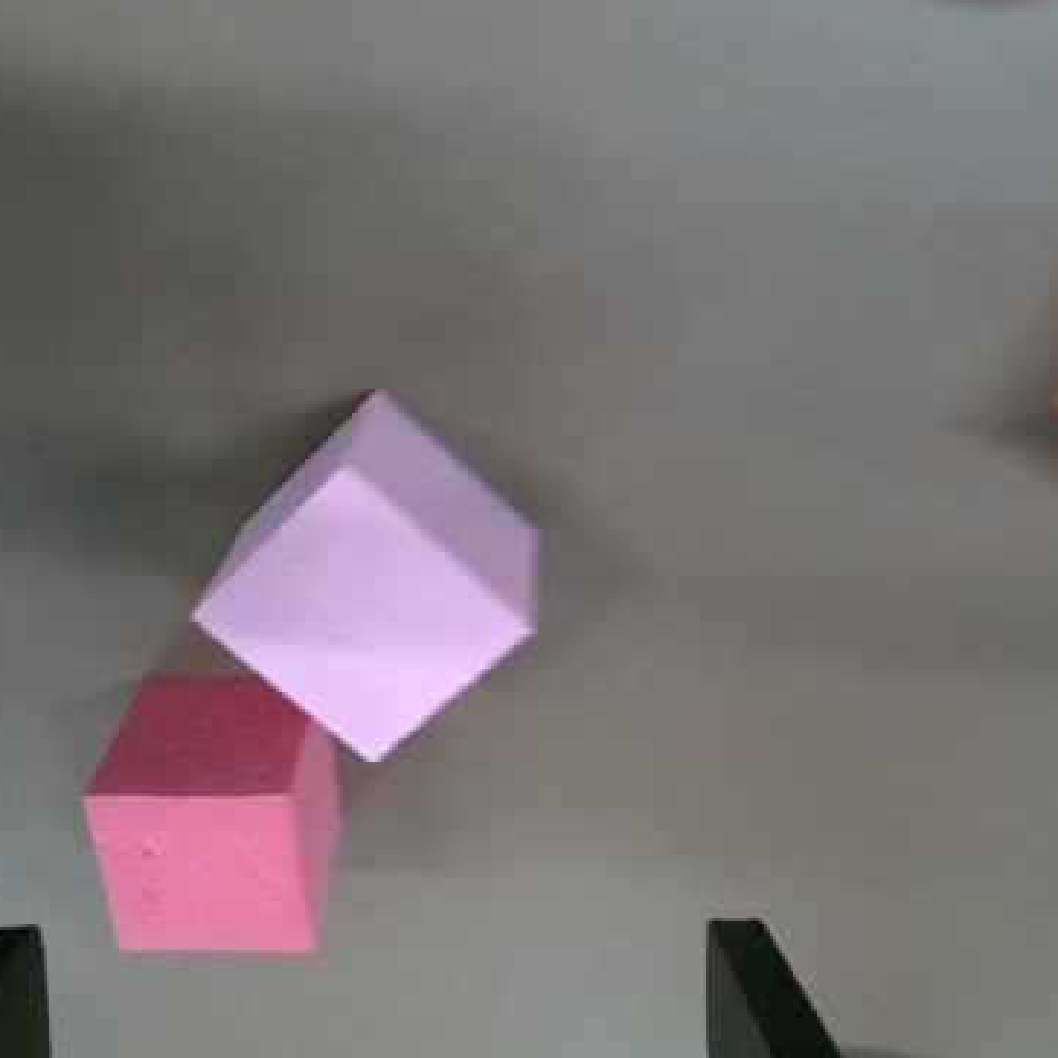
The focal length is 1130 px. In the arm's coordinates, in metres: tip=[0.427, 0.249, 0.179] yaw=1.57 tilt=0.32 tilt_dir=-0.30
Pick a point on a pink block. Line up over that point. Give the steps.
Pink block: pixel (376, 585)
Going straight down, the gripper lands at: (449, 573)
Error right in the picture ≈ -0.018 m
Error up in the picture ≈ -0.003 m
Picture right, in the arm's axes = (cos(yaw), sin(yaw)) = (cos(1.57), sin(1.57)) = (0.001, 1.000)
Picture up, in the arm's axes = (-sin(yaw), cos(yaw)) = (-1.000, 0.001)
Move = error right × picture right + error up × picture up = -0.018 × (0.001, 1.000) + (-0.003) × (-1.000, 0.001) = (0.003, -0.018) m
New position = tip + move = (0.427, 0.249) + (0.003, -0.018) = (0.430, 0.231) m
Distance to move = √(0.003² + (-0.018)²) = 0.018 m
Lined up before moving (within 0.02 m)? 0.018 < 0.02, so yes
